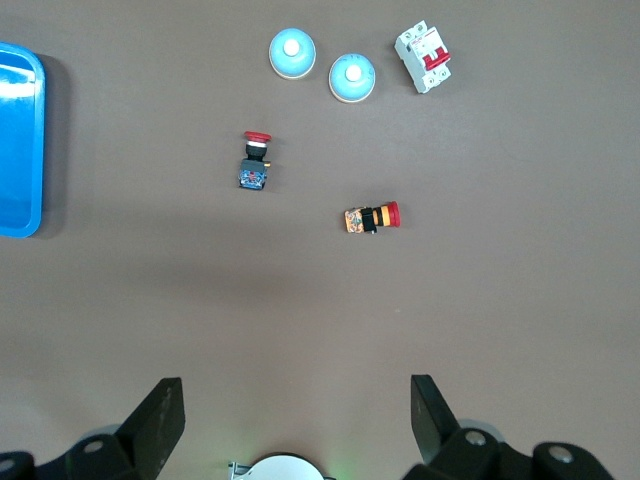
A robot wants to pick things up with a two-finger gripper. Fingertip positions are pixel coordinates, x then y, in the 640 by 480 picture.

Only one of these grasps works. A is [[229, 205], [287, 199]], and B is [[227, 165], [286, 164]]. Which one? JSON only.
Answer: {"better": "B", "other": "misses"}

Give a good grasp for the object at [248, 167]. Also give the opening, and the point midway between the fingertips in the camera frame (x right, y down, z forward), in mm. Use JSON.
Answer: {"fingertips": [[237, 157], [278, 164]], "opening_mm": 59, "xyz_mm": [-93, -116, 558]}

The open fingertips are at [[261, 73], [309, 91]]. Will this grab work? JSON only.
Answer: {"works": false, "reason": "slips"}

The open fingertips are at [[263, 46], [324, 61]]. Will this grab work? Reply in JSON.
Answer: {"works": true}

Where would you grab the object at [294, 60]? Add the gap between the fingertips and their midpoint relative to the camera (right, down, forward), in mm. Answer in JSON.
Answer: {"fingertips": [[265, 65], [321, 46]], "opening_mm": 81, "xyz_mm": [-40, -254, 526]}

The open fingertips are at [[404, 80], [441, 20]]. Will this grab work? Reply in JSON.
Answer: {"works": true}

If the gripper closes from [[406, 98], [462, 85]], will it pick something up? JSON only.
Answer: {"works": false, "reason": "misses"}

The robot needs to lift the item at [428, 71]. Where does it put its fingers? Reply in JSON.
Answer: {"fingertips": [[396, 67], [450, 37]]}

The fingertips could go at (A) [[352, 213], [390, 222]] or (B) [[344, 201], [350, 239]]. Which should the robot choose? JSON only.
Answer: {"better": "B", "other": "too_narrow"}

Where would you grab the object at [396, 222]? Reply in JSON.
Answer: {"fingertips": [[367, 198], [375, 237]]}

